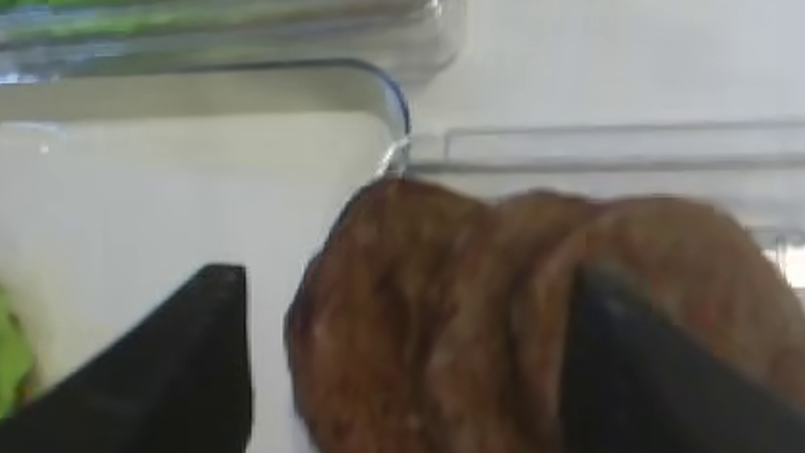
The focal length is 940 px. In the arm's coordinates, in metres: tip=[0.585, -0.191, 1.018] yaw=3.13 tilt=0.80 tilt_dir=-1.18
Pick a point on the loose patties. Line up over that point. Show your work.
Loose patties: at (542, 345)
Going straight down, the gripper lands at: (632, 419)
Offset right in the picture ≈ -0.013 m
Offset up in the picture ≈ 0.016 m
Picture right, in the arm's axes = (cos(yaw), sin(yaw)) = (cos(3.13), sin(3.13)) = (-1.000, 0.012)
Picture up, in the arm's axes = (-sin(yaw), cos(yaw)) = (-0.012, -1.000)
Move = offset right × picture right + offset up × picture up = -0.013 × (-1.000, 0.012) + 0.016 × (-0.012, -1.000) = (0.013, -0.016) m
Target = tip + move = (0.585, -0.191) + (0.013, -0.016) = (0.598, -0.207) m
Length of the move = √(0.013² + (-0.016)²) = 0.021 m
Lined up before moving (within 0.02 m)? 0.021 ≥ 0.02, so no
